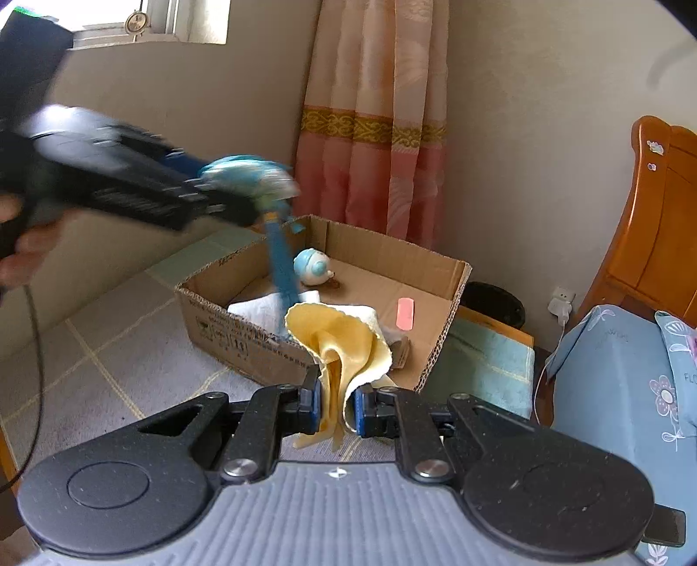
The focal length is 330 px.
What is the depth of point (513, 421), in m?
0.071
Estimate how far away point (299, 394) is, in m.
0.100
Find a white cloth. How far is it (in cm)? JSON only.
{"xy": [261, 311], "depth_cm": 33.6}
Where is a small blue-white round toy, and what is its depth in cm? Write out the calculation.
Pixel: (312, 267)
Edges: (307, 249), (317, 285)
Size in the image = sqrt((317 - 307)^2 + (285 - 249)^2) = 37 px
Physical size ≈ 4.8 cm
Distance from the camera = focal length * physical size / size in the image = 330 * 4.8 / 37 = 42.8 cm
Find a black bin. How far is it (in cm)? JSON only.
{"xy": [492, 302], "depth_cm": 106.7}
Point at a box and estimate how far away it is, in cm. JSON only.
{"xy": [244, 335], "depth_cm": 27.8}
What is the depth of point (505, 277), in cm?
105.1
